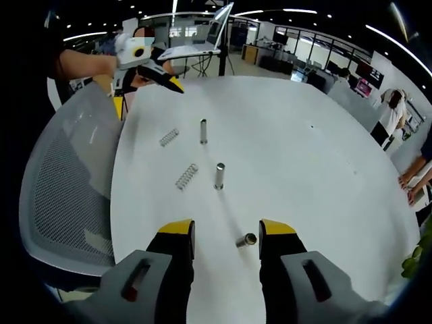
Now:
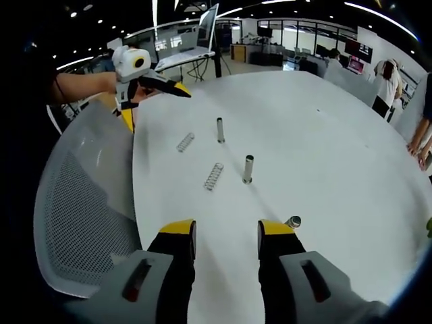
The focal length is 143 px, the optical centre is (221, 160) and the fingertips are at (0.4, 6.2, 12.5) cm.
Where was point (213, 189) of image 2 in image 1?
[184, 188]
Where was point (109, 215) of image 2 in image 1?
[88, 194]
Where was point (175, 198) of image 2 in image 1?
[148, 190]
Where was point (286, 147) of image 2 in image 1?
[266, 159]
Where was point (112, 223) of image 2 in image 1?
[90, 201]
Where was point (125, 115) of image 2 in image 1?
[116, 103]
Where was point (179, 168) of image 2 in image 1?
[158, 162]
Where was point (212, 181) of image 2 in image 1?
[184, 181]
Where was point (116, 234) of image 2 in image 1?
[92, 212]
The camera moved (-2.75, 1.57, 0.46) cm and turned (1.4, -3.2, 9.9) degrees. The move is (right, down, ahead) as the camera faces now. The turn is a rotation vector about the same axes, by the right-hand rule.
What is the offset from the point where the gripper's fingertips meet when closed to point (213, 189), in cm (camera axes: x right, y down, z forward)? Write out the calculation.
In image 1: (184, 188)
Lens distortion: too large to triangulate
Depth by eye ≈ 23.5 cm
Right of the camera = (x − centre x) × depth / focal length = (213 − 221) × 23.5 / 143 = -1.3 cm
Down from the camera = (y − centre y) × depth / focal length = (189 − 160) × 23.5 / 143 = 4.8 cm
From the fingertips = (right, down, depth) − fingertips = (-1.3, 4.8, 23.5) − (0.4, 6.2, 12.5) = (-1.7, -1.4, 11.0) cm
Between the fingers? no
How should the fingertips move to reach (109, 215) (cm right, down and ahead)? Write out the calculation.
In image 1: (88, 194)
Lens distortion: too large to triangulate
Depth by eye ≈ 18.1 cm
Right of the camera ≈ -20.1 cm
Down from the camera ≈ 9.9 cm
From the fingertips = (right, down, depth) − fingertips = (-20.1, 9.9, 18.1) − (0.4, 6.2, 12.5) = (-20.5, 3.7, 5.6) cm
Between the fingers? no
